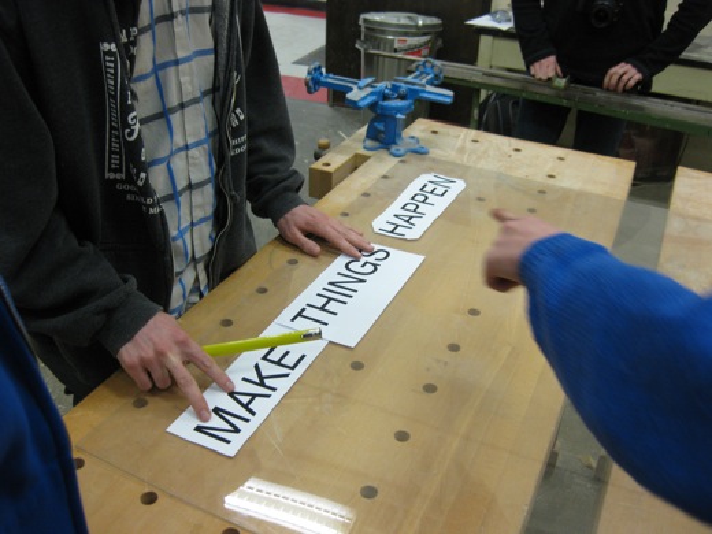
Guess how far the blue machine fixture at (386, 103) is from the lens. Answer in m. 2.260 m
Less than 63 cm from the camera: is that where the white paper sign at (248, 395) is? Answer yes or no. no
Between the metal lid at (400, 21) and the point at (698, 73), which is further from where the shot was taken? the metal lid at (400, 21)
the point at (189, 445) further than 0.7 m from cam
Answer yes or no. yes
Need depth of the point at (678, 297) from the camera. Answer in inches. 47.7 in
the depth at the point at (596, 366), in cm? 123.6 cm
